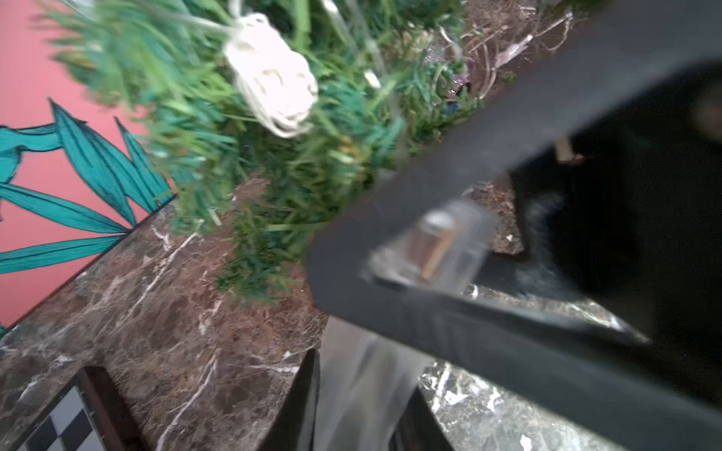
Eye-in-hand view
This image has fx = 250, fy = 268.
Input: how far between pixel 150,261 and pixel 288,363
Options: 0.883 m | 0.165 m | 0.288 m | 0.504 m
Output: 0.288 m
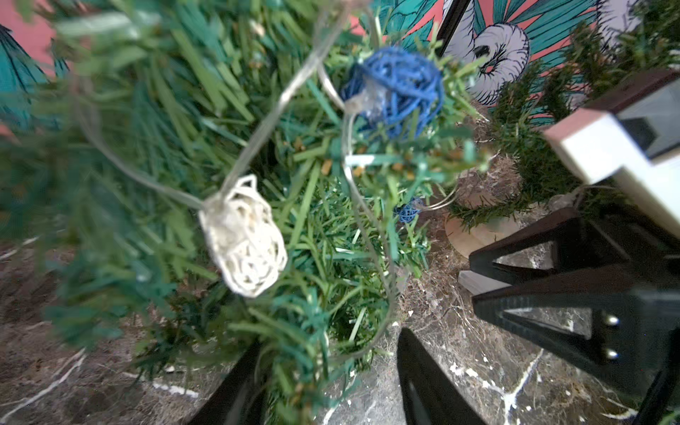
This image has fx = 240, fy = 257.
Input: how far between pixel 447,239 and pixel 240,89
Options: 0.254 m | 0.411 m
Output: 0.411 m
